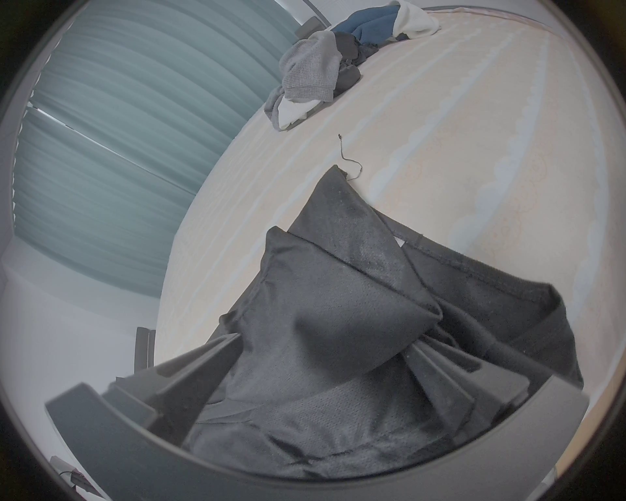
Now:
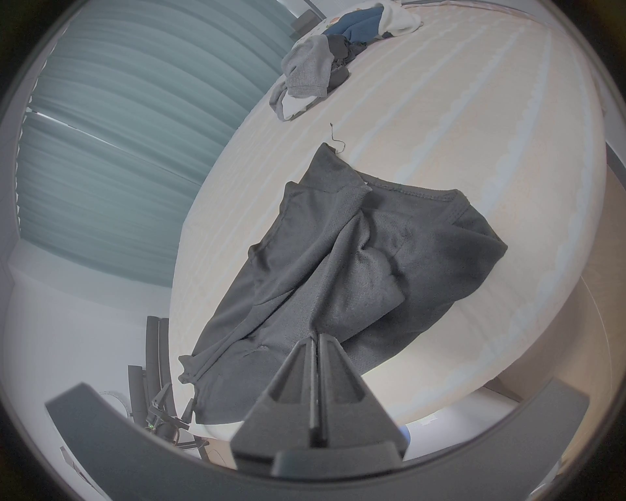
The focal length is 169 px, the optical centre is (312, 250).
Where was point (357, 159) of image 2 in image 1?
[382, 192]
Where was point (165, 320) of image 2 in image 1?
[153, 336]
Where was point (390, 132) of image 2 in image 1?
[434, 154]
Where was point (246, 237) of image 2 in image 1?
[226, 279]
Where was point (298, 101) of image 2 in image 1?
[297, 106]
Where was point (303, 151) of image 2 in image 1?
[300, 171]
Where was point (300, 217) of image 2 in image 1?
[291, 281]
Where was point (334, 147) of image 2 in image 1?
[345, 170]
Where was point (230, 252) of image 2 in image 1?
[209, 294]
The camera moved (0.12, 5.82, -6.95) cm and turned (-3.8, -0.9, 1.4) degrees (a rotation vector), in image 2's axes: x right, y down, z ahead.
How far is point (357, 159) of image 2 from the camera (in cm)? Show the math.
Same point in image 1: (382, 192)
Lens distortion: too large to triangulate
Depth ≈ 18.5 cm
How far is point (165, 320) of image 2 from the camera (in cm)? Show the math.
Same point in image 1: (153, 336)
Lens distortion: too large to triangulate
Depth ≈ 164.6 cm
